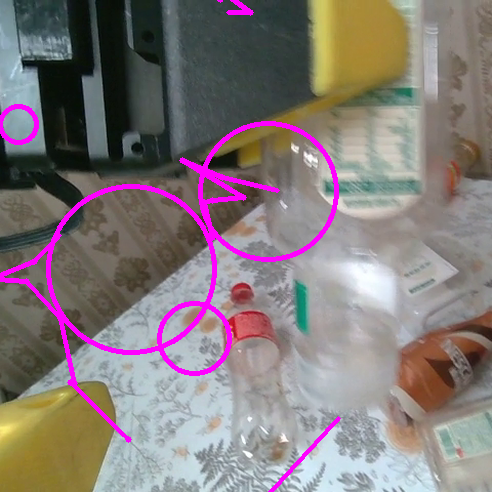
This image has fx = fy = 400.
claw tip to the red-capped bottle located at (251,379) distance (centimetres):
40
